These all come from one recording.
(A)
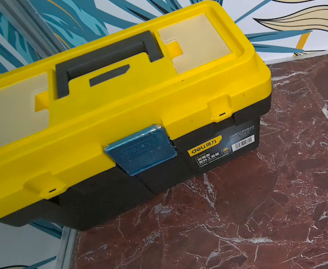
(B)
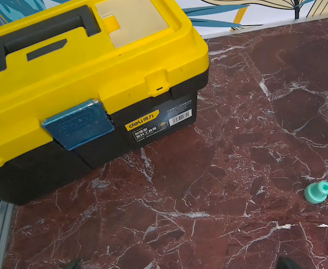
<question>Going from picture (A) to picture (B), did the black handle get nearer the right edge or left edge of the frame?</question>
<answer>left edge</answer>
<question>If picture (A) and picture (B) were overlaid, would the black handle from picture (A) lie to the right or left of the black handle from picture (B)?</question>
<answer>right</answer>
